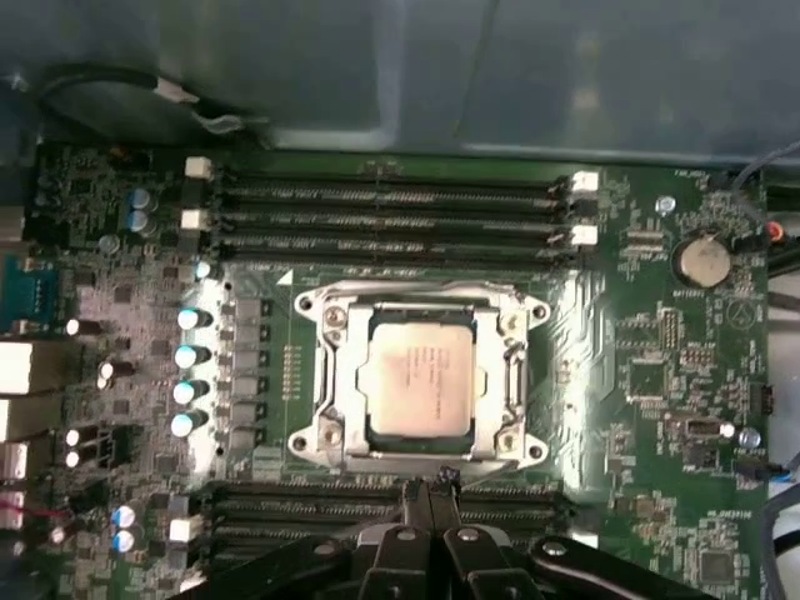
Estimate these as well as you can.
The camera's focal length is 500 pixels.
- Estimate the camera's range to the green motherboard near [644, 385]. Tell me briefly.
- Approximately 20.3 cm.
